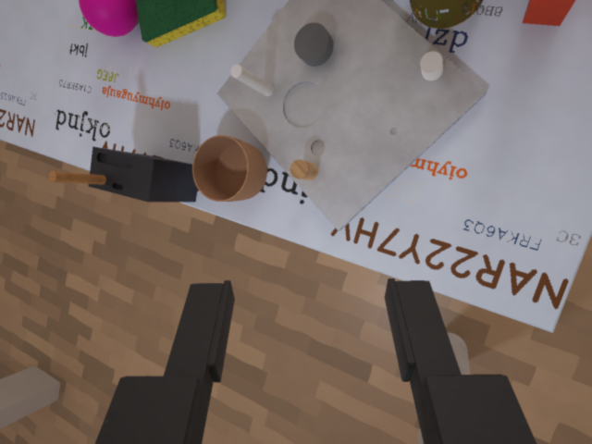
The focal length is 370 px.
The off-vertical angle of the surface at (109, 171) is 89°.
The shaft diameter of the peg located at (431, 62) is 0.7 in.
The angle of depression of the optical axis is 67°.
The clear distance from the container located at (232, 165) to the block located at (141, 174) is 1.0 in.
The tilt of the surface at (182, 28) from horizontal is 87°.
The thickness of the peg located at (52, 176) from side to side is 0.4 in.
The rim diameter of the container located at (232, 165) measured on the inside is 2.7 in.
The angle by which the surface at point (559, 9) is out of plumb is 0°.
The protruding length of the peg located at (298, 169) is 1.2 in.
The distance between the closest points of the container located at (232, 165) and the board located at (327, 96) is 0.3 in.
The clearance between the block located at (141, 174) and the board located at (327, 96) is 3.1 in.
